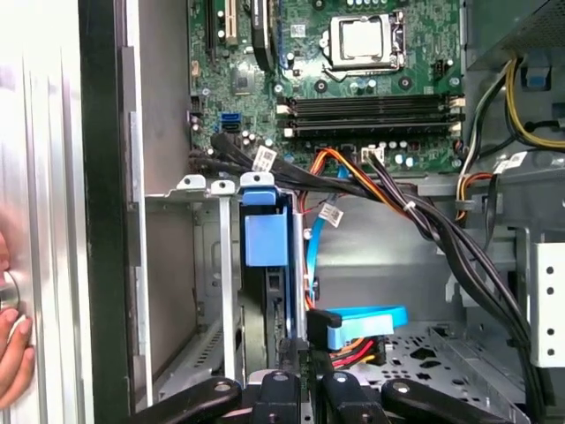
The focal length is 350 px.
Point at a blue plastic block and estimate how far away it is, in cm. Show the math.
Pixel: (266, 230)
Edges: (266, 215), (266, 266)
Size in pixels = 266 - 215 = 51 px
Actual size ≈ 2.6 cm
Depth = focal length · actual size / size in pixels = 350 · 2.6 / 51 = 17.8 cm
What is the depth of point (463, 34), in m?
0.31
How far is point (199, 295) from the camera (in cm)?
33.4
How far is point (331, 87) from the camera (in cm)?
31.2
